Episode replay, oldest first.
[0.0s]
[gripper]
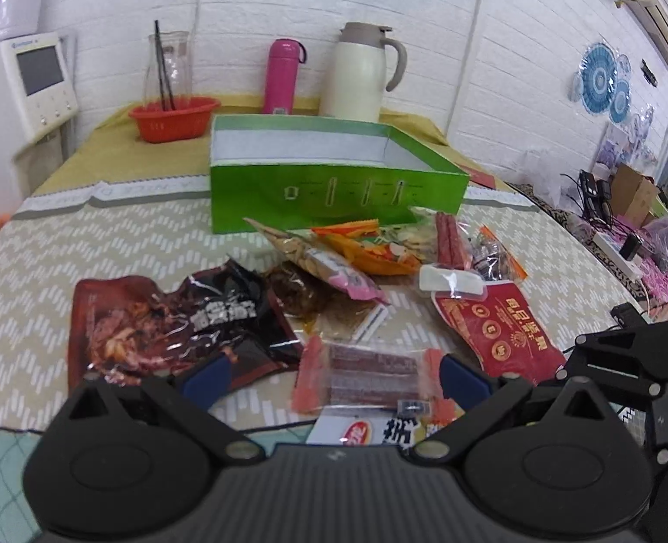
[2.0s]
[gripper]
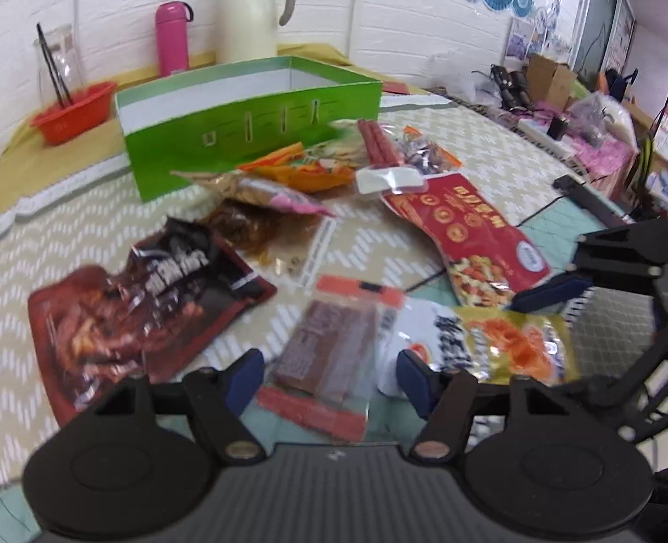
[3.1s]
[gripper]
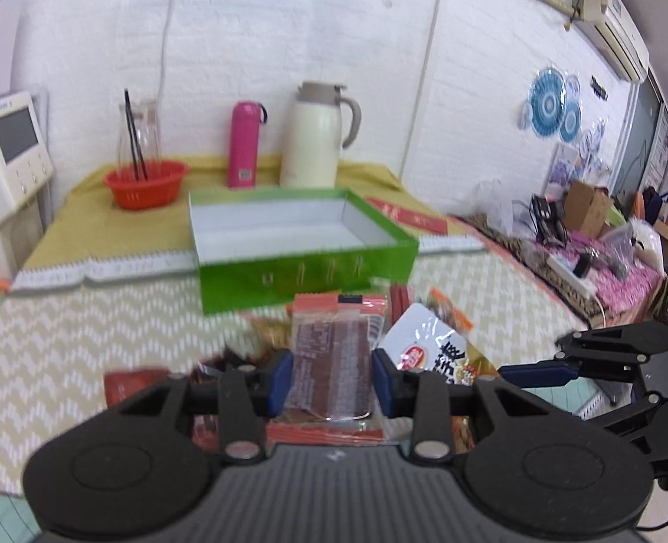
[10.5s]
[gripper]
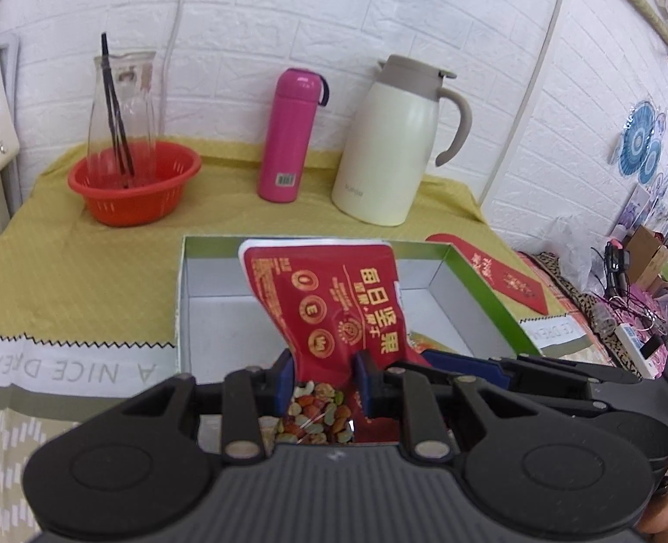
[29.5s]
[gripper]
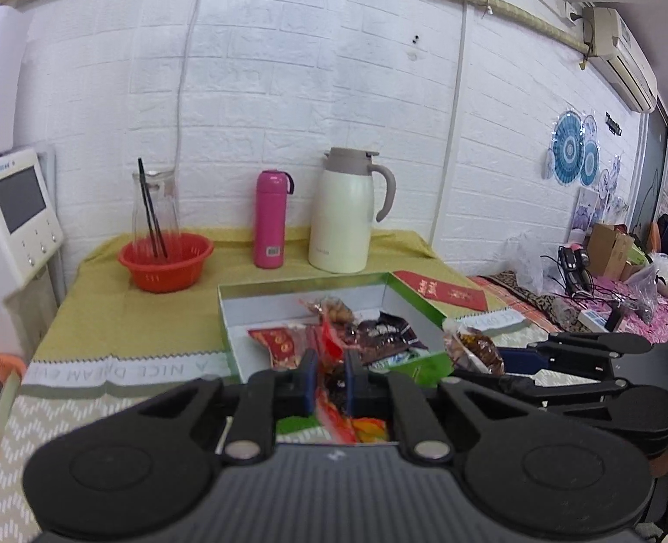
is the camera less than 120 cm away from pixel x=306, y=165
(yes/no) Yes
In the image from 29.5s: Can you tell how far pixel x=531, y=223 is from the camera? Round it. About 107 cm
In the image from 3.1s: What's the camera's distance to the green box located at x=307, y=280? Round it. About 37 cm
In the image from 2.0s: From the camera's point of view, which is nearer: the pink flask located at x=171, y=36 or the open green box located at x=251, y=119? The open green box
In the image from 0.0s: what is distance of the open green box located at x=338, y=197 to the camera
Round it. About 30 cm
